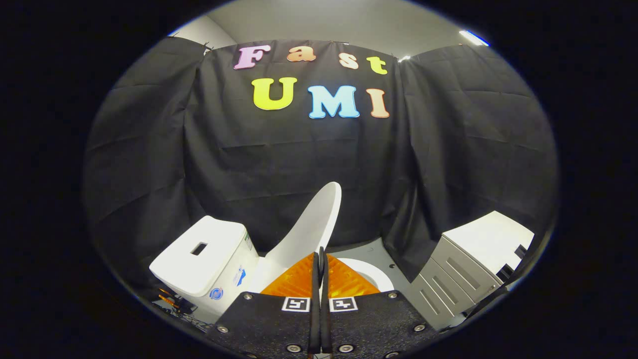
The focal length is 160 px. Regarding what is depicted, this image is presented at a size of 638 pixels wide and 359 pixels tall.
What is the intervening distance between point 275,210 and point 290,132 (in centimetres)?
62.4

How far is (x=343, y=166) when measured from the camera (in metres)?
1.143

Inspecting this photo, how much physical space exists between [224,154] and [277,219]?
644 mm

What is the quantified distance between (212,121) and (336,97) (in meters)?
0.913

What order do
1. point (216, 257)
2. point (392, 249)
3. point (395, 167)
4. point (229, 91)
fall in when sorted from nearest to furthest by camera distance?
1. point (216, 257)
2. point (229, 91)
3. point (392, 249)
4. point (395, 167)

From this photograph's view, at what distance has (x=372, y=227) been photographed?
128.2cm

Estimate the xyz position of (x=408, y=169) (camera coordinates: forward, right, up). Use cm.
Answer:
(115.0, 69.9, 9.9)

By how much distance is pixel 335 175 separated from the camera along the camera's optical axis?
44.94 inches

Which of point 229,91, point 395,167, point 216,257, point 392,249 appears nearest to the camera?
point 216,257

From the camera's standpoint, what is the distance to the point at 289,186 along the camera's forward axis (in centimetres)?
109.2

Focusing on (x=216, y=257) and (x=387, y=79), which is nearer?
(x=216, y=257)

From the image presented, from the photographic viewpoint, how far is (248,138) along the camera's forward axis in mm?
993

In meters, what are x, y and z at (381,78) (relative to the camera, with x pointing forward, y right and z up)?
(1.095, 0.533, 1.025)

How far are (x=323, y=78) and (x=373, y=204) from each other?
121.5cm

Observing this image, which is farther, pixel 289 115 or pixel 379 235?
pixel 379 235

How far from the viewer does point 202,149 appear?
2.932 ft

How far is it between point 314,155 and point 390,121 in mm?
706

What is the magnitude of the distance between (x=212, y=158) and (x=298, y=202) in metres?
0.709

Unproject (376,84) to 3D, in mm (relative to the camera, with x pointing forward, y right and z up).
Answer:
(1099, 477, 922)

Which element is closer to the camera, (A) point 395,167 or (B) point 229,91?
(B) point 229,91

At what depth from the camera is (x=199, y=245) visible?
340 millimetres

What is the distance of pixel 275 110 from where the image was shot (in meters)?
1.013

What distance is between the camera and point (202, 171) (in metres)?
0.892
